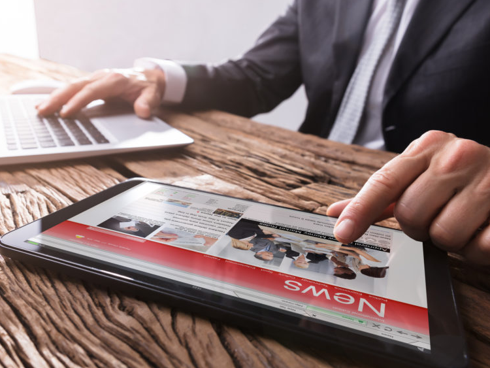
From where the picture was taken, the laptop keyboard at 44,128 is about 86 cm away.
